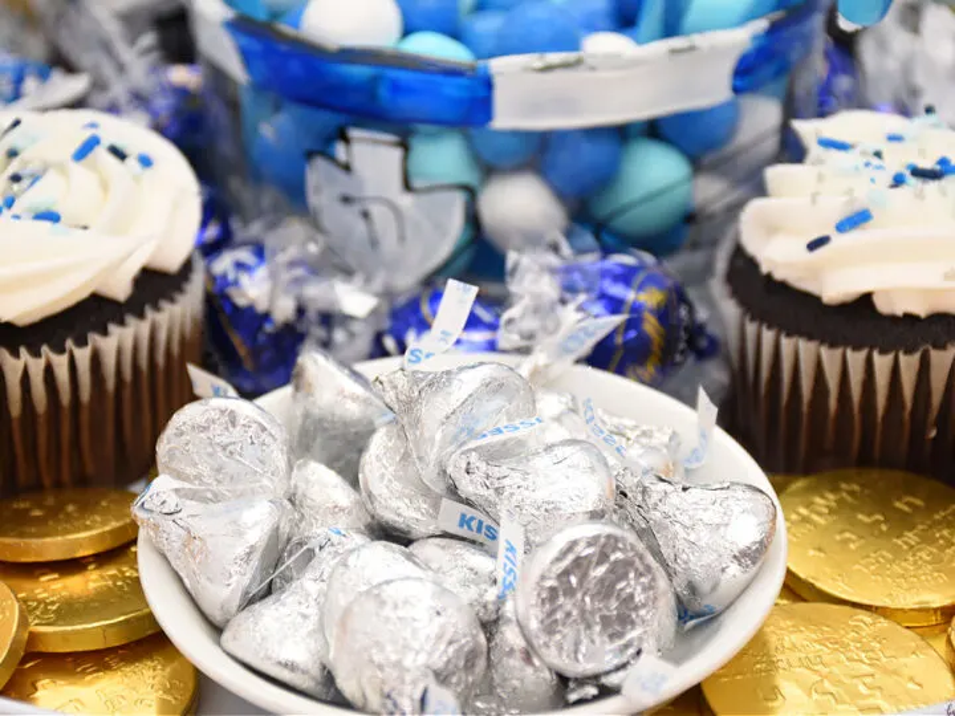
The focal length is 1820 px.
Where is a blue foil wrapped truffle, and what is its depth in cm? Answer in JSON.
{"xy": [423, 318], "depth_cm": 38.1}
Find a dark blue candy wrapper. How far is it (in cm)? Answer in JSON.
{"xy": [646, 318], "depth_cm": 37.7}
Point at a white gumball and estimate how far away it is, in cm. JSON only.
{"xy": [519, 211], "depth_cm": 39.6}
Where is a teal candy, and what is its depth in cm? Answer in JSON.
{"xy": [645, 191], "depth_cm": 40.0}
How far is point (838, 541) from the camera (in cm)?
35.0
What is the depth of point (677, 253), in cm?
41.8
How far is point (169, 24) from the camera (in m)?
0.525
